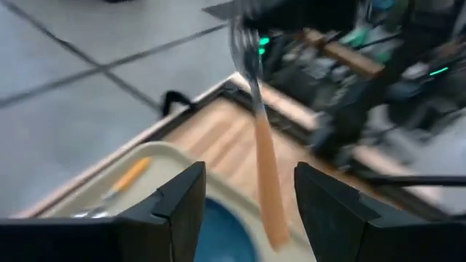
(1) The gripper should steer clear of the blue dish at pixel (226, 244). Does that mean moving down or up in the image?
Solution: up
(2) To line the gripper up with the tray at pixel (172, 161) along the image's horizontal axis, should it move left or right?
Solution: left
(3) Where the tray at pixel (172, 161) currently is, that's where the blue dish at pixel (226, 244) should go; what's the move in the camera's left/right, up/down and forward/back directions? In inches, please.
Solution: left by 4.8, up by 5.6, forward by 3.5
